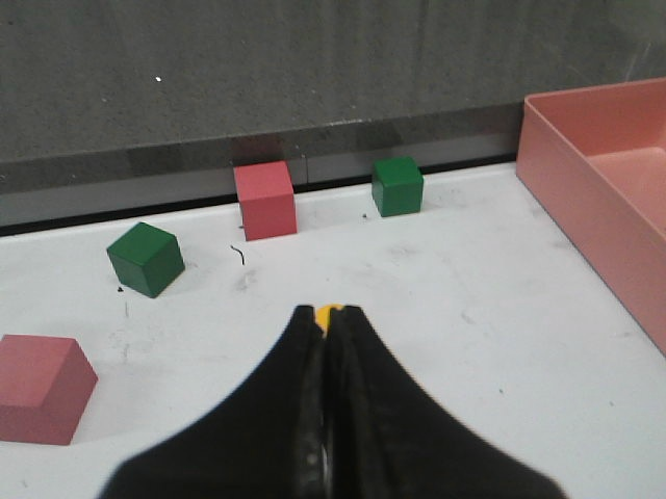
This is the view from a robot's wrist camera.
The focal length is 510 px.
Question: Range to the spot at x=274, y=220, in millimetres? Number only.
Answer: 564

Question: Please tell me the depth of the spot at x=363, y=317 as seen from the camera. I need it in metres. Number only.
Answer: 0.113

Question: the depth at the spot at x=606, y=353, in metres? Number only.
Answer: 0.467

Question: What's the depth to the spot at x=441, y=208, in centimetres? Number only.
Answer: 61.7

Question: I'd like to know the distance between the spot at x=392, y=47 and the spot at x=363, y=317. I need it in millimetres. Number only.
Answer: 680

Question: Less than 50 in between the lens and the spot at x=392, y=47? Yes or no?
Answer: Yes

